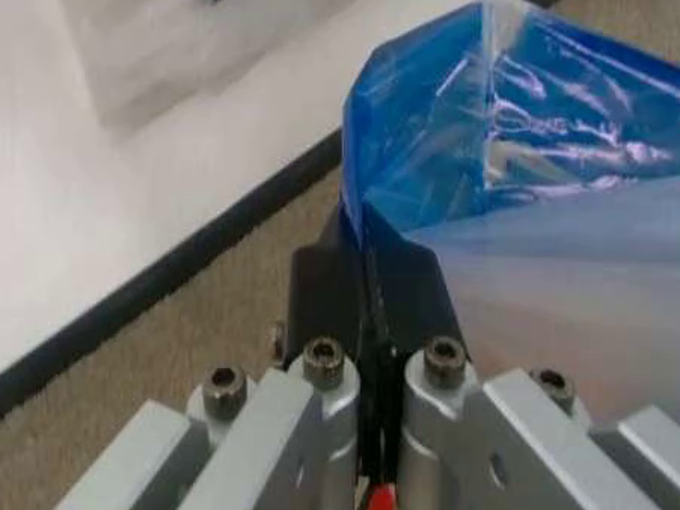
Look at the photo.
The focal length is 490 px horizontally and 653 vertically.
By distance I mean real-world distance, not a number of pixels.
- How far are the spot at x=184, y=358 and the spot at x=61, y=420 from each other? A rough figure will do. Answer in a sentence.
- The spot at x=61, y=420 lies at a distance from the spot at x=184, y=358 of about 0.12 m.
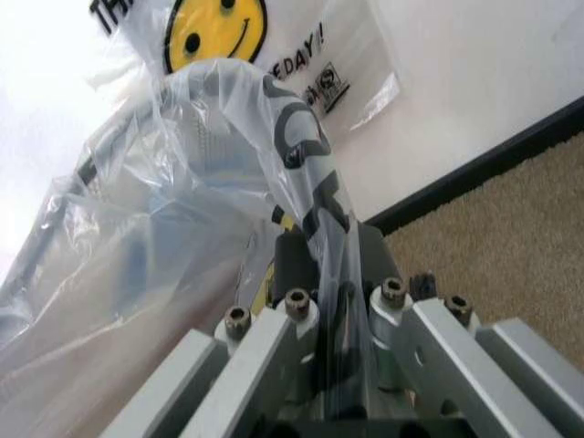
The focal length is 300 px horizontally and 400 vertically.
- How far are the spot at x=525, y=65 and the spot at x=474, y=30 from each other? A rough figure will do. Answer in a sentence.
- The spot at x=474, y=30 lies at a distance from the spot at x=525, y=65 of about 0.09 m.
